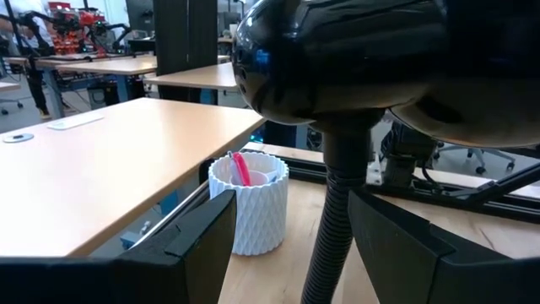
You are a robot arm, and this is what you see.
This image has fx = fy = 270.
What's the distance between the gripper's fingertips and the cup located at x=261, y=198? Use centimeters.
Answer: About 25.0 cm
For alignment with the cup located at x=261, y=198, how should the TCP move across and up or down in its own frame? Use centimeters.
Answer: Left: 2.4 cm, down: 12.0 cm
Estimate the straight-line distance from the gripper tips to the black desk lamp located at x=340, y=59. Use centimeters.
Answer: About 5.5 cm
